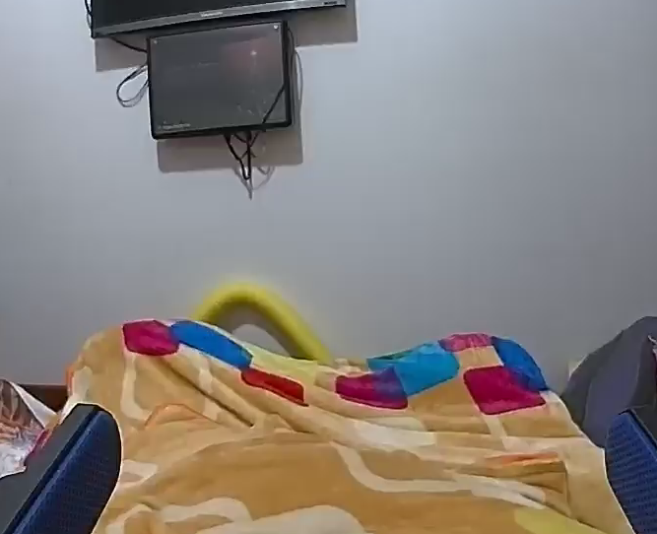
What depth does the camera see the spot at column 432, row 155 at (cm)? 163.1
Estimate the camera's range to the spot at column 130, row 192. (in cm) 170.5
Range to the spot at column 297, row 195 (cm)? 167.8
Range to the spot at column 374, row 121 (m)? 1.622
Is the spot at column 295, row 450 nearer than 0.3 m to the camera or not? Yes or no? No.
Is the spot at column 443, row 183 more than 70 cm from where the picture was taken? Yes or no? Yes.
